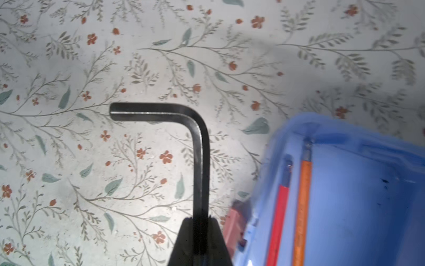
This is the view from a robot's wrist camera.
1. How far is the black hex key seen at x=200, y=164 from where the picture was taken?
The camera is 8.2 cm from the black hex key seen at x=200, y=164.
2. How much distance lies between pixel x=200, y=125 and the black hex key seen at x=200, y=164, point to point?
Approximately 1.7 cm.
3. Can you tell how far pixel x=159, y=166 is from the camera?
About 23.3 cm from the camera.
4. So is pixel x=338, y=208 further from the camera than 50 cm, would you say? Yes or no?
no
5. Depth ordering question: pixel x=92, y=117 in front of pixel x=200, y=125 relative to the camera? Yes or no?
no
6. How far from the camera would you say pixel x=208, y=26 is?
Roughly 23.2 cm from the viewpoint.
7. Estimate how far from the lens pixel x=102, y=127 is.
Close to 24.1 cm.
